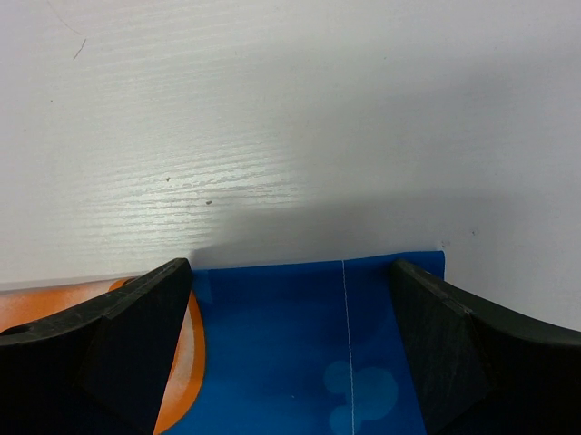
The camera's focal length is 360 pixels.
distance from camera to point x=329, y=353? No need to be exact.
Answer: 6 inches.
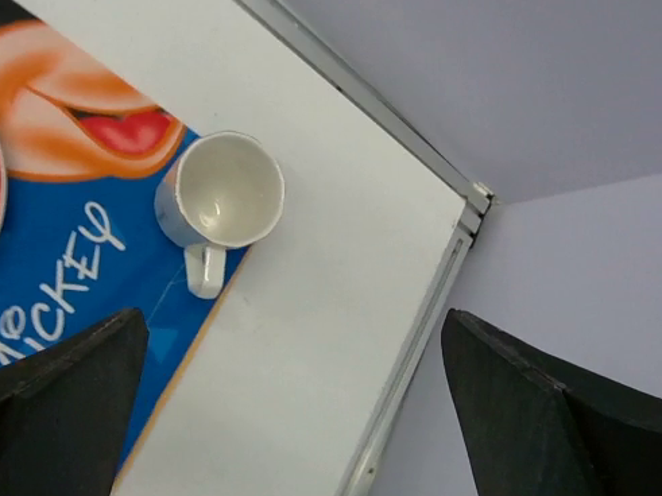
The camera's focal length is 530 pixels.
distance from camera to point x=526, y=144? No need to be exact.
Answer: 22 inches.
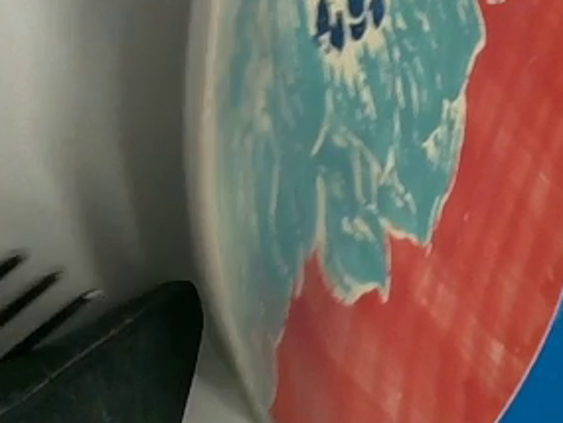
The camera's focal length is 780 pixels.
distance from camera to point x=419, y=210? No need to be exact.
Answer: 8 inches.
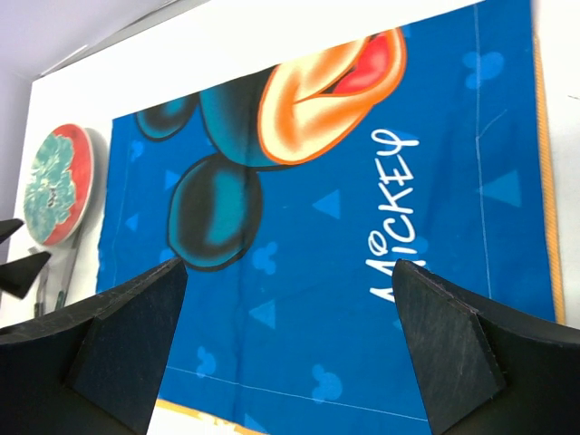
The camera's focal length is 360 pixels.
distance from camera to point x=240, y=29? No need to be exact.
Answer: 19 inches.
